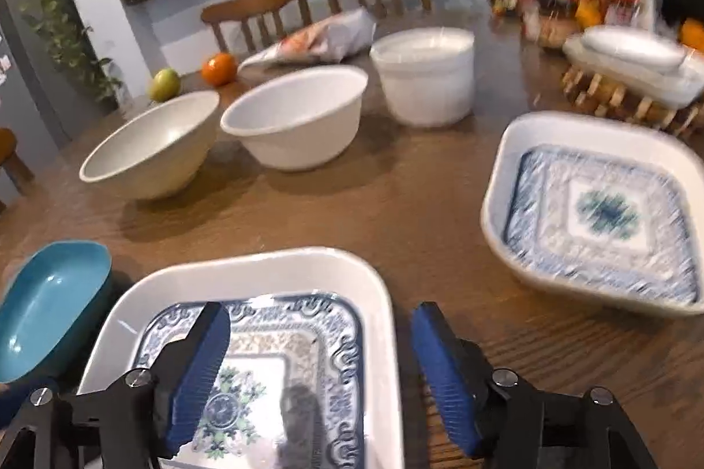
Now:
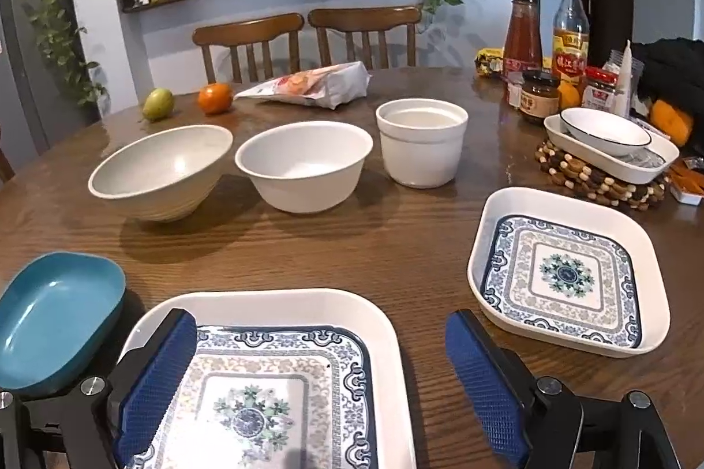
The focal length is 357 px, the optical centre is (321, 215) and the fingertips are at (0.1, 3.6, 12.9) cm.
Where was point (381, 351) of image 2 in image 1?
[374, 322]
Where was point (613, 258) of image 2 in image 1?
[661, 191]
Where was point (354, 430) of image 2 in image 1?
[339, 420]
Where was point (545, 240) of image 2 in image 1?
[578, 173]
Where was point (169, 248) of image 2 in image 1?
[165, 224]
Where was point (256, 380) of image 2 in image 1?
[233, 361]
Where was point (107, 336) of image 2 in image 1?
[96, 321]
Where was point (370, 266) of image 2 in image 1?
[375, 219]
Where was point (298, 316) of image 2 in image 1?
[283, 284]
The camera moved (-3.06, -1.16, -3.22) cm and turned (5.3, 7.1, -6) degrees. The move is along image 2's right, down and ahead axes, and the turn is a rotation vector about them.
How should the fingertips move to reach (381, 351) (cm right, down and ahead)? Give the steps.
Match in image 1: (374, 322)
Lens distortion: small
Corrected for the turn = (374, 322) rotated by (-5.3, -7.1, 6) degrees = (317, 361)
Parallax in x = 317 − 381 = -64 px
Pixels from centre = 317 − 321 = -4 px
Depth = (focal length × move right − pixels from centre × move ahead) / parallax = (357 × (-3.06) − (-4) × (-3.22)) / (-64) = (-1092.42 − 12.88) / (-64) = -1105.3 / (-64) = 17.3 cm
Right of the camera ≈ 3.0 cm
Down from the camera ≈ 7.0 cm
Offset = (right, down, depth) − fingertips = (3.0, 7.0, 17.3) − (0.1, 3.6, 12.9) = (2.9, 3.4, 4.4) cm
Between the fingers? no
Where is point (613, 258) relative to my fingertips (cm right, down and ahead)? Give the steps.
Match in image 1: (661, 191)
Lens distortion: too large to triangulate
Depth by eye ≈ 20.0 cm
Right of the camera ≈ 21.9 cm
Down from the camera ≈ 3.2 cm
Offset = (right, down, depth) − fingertips = (21.9, 3.2, 20.0) − (0.1, 3.6, 12.9) = (21.8, -0.4, 7.1) cm
Between the fingers? no
